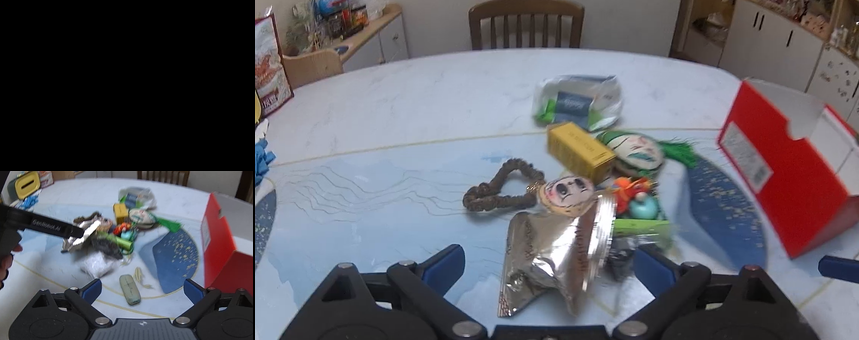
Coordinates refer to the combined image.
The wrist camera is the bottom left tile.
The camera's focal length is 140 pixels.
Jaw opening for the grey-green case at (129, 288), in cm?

2.3

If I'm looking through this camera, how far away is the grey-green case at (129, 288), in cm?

20.5

